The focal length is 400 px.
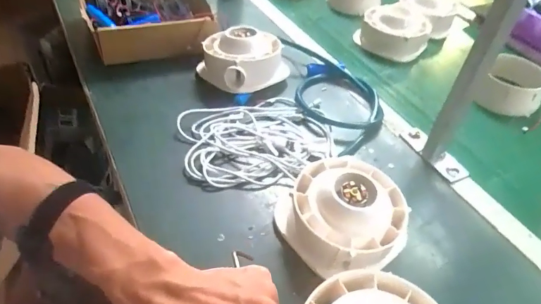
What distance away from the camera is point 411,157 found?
584mm

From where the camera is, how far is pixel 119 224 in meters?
0.325

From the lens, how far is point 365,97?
69.0 centimetres

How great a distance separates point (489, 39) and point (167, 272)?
0.415 meters

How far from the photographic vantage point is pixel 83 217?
0.319m

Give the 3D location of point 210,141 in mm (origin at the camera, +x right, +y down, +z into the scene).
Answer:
(-86, -16, 562)

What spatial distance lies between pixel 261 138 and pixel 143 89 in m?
0.227

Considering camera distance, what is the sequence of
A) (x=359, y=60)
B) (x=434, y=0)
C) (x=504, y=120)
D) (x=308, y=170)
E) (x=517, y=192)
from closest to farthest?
(x=308, y=170), (x=517, y=192), (x=504, y=120), (x=359, y=60), (x=434, y=0)

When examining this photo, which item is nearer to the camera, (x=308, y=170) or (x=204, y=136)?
(x=308, y=170)

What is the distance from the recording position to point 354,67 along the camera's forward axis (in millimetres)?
770

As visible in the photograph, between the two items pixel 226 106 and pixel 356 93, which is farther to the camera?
pixel 356 93

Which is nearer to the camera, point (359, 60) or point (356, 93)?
point (356, 93)

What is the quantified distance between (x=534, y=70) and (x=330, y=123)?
381 millimetres

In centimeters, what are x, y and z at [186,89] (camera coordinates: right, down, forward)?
(-14.0, -10.3, 65.6)

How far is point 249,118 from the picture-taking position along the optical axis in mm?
615

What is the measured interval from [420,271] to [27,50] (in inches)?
58.20

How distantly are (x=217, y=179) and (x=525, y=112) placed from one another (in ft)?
1.765

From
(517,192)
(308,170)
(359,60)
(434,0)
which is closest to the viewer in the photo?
(308,170)

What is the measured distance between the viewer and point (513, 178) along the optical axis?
57.4 centimetres

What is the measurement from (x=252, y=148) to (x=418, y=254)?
255mm

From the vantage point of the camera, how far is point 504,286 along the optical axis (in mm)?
439

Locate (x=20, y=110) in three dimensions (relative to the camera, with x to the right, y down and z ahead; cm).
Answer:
(-89.1, -14.9, 140.8)

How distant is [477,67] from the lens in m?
0.472
